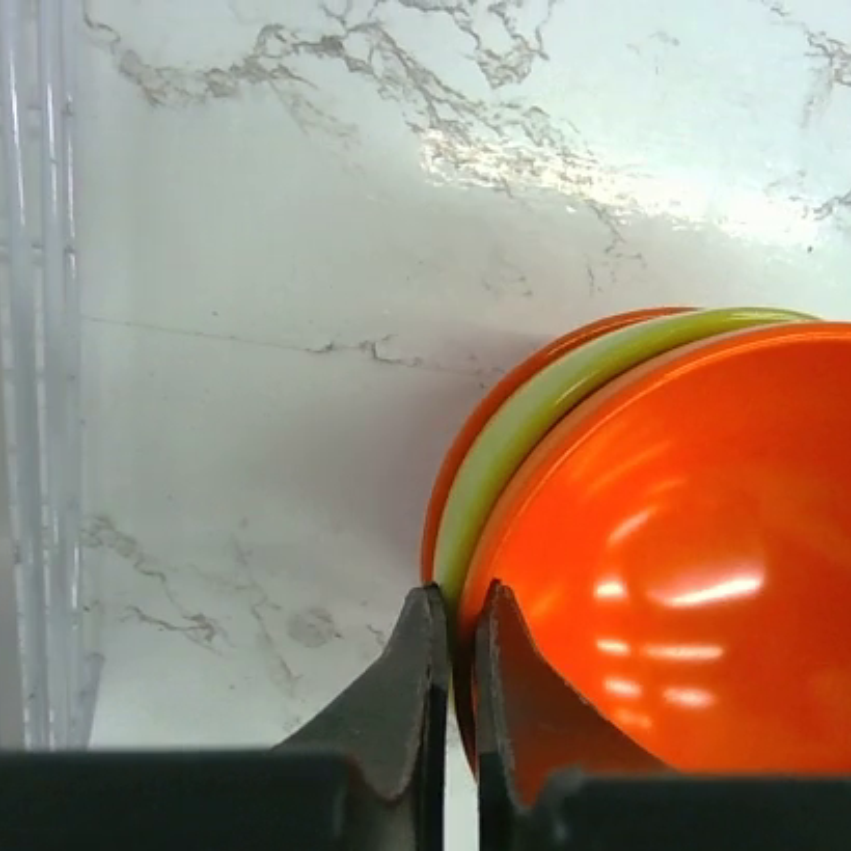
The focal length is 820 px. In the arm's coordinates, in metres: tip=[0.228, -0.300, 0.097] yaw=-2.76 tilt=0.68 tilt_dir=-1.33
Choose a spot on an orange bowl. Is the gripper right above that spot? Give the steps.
Orange bowl: at (800, 548)
Spot straight below the gripper: (437, 504)
Error right in the picture ~ 0.079 m
Error up in the picture ~ 0.000 m
Picture right, in the arm's axes = (cos(yaw), sin(yaw)) = (cos(-2.76), sin(-2.76)) = (-0.928, -0.372)
Picture up, in the arm's axes = (-sin(yaw), cos(yaw)) = (0.372, -0.928)
Move = error right * picture right + error up * picture up = 0.079 * (-0.928, -0.372) + 0.000 * (0.372, -0.928) = (-0.073, -0.029) m
Target = tip + move = (0.228, -0.300) + (-0.073, -0.029) = (0.155, -0.329) m
Distance to move = sqrt((-0.073)**2 + (-0.029)**2) = 0.079 m
Lined up (within 0.02 m)? 0.079 >= 0.02, so no
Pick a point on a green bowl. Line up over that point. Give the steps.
Green bowl: at (592, 364)
Spot straight below the gripper: (437, 504)
Error right in the picture ~ 0.024 m
Error up in the picture ~ 0.043 m
Picture right, in the arm's axes = (cos(yaw), sin(yaw)) = (cos(-2.76), sin(-2.76)) = (-0.928, -0.372)
Picture up, in the arm's axes = (-sin(yaw), cos(yaw)) = (0.372, -0.928)
Move = error right * picture right + error up * picture up = 0.024 * (-0.928, -0.372) + 0.043 * (0.372, -0.928) = (-0.006, -0.049) m
Target = tip + move = (0.228, -0.300) + (-0.006, -0.049) = (0.222, -0.349) m
Distance to move = sqrt((-0.006)**2 + (-0.049)**2) = 0.049 m
Already lined up (within 0.02 m)? 0.049 >= 0.02, so no
